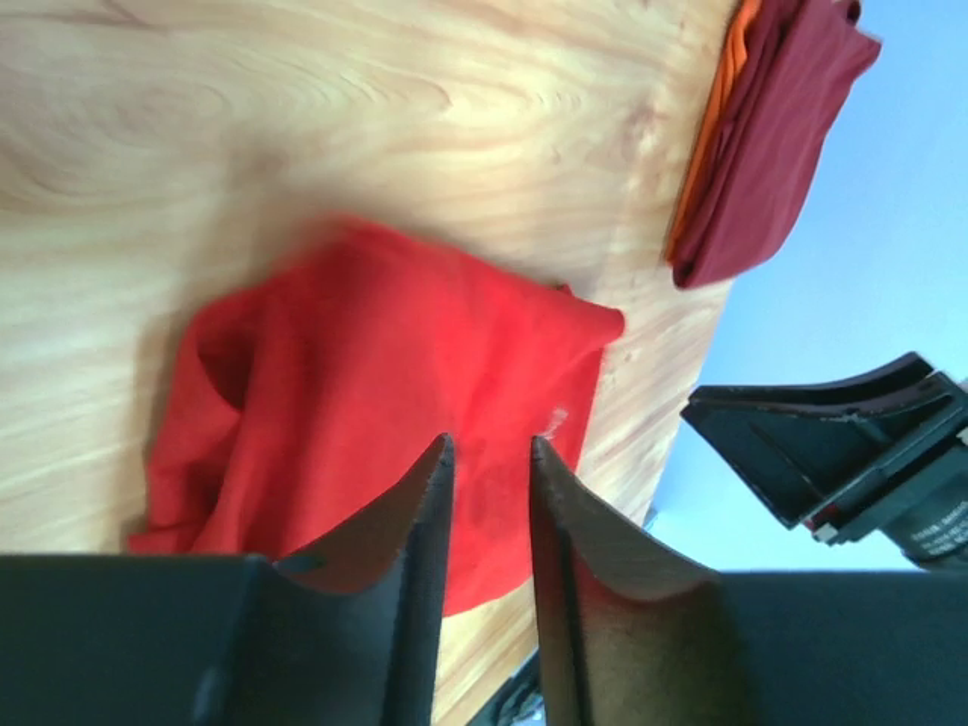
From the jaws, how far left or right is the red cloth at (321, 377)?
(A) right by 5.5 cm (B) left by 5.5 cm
(B) left by 5.5 cm
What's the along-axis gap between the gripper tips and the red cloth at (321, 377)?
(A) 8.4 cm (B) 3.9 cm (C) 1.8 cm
(B) 3.9 cm
